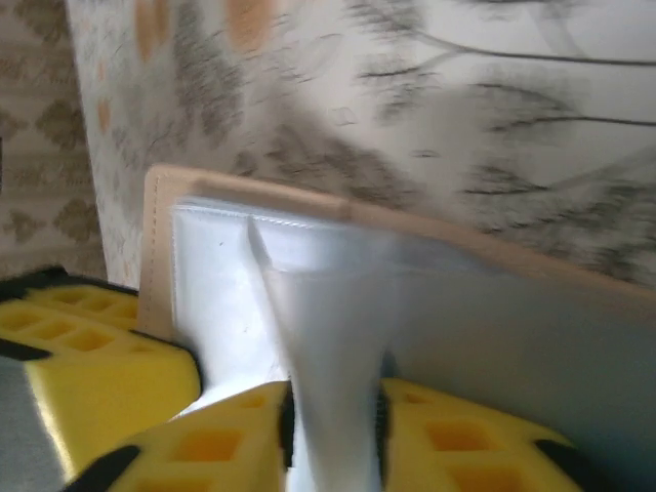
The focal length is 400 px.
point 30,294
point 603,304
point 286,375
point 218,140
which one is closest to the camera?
point 603,304

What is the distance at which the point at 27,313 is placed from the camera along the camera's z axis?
0.118 m

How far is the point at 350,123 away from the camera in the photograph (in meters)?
0.105

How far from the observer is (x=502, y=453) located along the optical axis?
6.0cm

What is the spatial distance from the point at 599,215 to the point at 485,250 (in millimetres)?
20

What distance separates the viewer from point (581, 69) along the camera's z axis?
6.0 cm

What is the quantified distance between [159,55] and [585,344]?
0.817 feet

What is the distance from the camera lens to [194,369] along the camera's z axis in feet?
0.383

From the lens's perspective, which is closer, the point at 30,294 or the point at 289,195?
the point at 289,195

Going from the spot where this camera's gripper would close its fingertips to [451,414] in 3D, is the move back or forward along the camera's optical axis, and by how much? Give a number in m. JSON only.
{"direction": "back", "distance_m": 0.022}

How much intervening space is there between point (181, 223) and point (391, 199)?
0.057 m

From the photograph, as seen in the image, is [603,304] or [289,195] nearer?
[603,304]

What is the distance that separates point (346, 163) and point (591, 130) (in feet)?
0.197

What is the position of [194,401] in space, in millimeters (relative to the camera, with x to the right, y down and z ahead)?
(-40, 46, 117)

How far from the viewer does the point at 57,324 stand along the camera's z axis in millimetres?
116

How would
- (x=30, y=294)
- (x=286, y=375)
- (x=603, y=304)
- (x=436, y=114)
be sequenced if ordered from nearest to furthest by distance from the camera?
1. (x=603, y=304)
2. (x=436, y=114)
3. (x=286, y=375)
4. (x=30, y=294)

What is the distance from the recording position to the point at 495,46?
2.78 inches

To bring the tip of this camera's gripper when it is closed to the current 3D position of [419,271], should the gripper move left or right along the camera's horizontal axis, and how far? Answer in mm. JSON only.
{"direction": "right", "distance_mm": 17}

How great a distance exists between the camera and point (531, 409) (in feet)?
0.232

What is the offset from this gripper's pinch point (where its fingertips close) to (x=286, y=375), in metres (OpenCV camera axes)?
(-0.013, -0.002, 0.011)

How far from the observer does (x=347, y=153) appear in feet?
0.353

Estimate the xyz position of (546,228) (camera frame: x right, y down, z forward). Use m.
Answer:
(0.037, -0.003, 0.069)

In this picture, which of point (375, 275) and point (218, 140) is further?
point (218, 140)

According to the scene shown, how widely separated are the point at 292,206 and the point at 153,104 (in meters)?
0.200

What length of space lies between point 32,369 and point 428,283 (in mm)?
96

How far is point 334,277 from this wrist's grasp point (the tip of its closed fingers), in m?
0.028

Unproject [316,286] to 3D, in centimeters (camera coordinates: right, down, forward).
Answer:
(-0.4, 1.0, 9.5)
